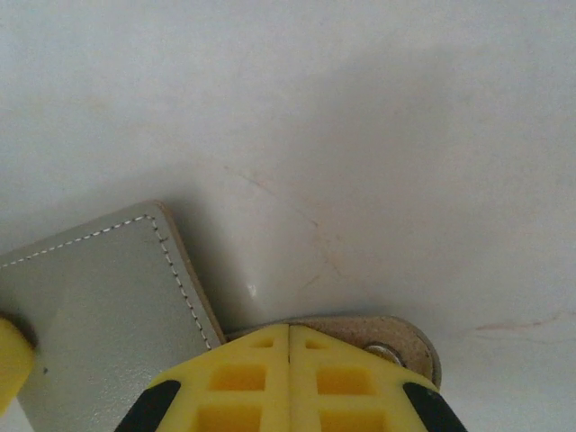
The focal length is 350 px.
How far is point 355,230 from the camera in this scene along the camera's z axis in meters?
0.083

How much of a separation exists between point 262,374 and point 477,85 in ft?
0.235

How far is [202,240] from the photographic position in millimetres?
92

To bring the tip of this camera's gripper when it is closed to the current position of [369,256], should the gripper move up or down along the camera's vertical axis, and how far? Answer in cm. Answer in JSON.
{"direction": "up", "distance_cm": 2.4}

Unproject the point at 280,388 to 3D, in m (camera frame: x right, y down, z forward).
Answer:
(-0.001, 0.030, 0.062)

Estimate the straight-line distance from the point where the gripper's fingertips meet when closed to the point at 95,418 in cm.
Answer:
6.3

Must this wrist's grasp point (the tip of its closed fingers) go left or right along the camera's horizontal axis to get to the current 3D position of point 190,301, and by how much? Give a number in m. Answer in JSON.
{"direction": "left", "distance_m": 0.025}

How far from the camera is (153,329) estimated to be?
0.296 feet

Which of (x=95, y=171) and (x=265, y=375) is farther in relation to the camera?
(x=95, y=171)

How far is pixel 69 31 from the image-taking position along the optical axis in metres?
0.084

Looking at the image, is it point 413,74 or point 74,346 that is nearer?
point 413,74

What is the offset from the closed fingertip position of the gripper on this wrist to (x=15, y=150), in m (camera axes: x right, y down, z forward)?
(-0.077, -0.052, 0.003)

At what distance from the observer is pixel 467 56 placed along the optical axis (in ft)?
0.223

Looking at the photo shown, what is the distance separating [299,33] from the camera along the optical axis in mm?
73

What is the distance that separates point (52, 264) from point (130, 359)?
32 millimetres

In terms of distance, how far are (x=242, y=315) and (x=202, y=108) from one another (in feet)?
0.179

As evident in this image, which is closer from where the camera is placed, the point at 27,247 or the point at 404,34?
the point at 404,34

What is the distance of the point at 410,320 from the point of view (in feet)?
0.283

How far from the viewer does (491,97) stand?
0.069m

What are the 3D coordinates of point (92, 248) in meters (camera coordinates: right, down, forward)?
(-0.048, 0.008, 0.088)

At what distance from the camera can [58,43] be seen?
0.086 meters

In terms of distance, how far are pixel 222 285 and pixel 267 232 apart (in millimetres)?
21

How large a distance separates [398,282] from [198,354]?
53 mm

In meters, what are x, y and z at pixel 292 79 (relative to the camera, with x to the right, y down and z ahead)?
(0.001, -0.029, 0.076)

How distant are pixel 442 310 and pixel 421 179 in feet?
0.106
